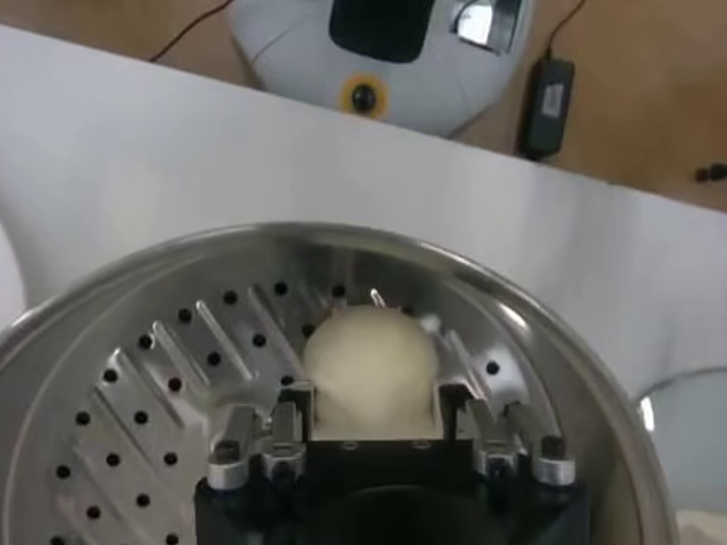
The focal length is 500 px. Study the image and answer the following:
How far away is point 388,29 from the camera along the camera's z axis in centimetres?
83.2

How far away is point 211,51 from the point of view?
1031mm

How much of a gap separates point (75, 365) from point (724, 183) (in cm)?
150.6

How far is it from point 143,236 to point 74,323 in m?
0.19

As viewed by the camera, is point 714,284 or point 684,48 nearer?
point 714,284

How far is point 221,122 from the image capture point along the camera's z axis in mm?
370

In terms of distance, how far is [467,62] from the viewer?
893mm

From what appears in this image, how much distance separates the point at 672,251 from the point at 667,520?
0.980 feet

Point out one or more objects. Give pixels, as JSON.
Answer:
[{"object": "smooth round cream-white baozi", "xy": [374, 371]}]

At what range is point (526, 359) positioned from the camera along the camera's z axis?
0.23 meters

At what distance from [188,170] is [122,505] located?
233 mm

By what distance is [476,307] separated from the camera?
0.23 meters

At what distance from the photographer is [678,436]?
42.4 cm

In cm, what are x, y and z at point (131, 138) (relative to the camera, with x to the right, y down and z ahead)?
(-17.2, -9.9, 36.2)

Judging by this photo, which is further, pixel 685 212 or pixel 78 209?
pixel 685 212

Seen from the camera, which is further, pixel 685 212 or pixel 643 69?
pixel 643 69

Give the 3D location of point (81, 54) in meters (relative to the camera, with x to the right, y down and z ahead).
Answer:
(-0.205, -0.158, 0.354)

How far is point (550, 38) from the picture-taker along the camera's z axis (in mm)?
1183
